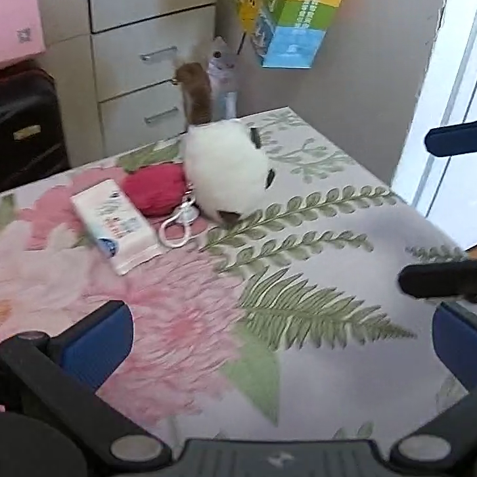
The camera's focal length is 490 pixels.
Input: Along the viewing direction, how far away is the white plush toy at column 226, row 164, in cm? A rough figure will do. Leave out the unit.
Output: 38
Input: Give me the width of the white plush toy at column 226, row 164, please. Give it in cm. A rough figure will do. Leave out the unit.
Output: 6
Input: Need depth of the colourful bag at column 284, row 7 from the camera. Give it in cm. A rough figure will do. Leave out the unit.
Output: 80
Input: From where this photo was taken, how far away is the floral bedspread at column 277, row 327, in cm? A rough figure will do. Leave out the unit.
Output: 35
